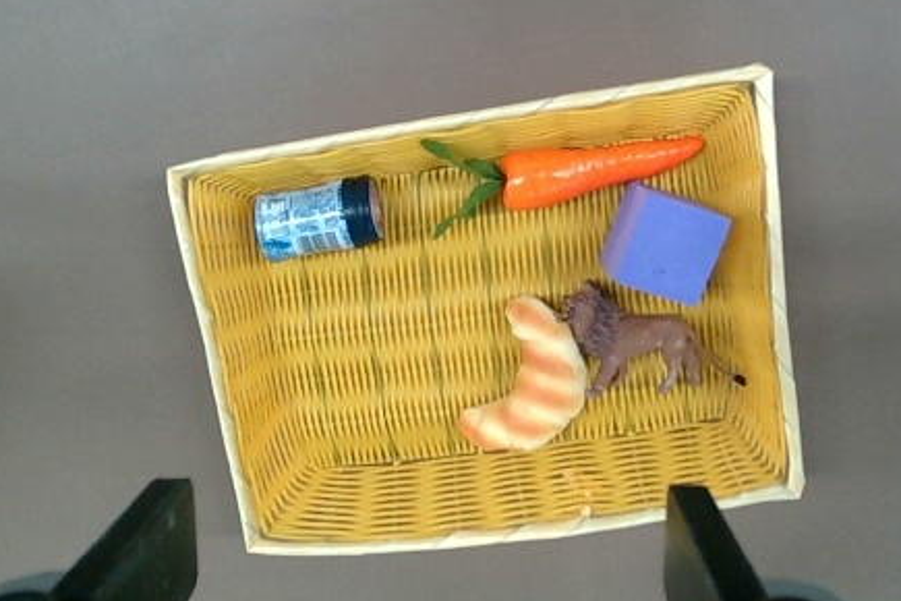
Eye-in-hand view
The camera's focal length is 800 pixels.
The yellow basket at pixel column 346, row 357 lies to the gripper's left.
Only counting the approach direction, the yellow basket at pixel column 346, row 357 is forward of the fingertip plane by 0.425 meters.
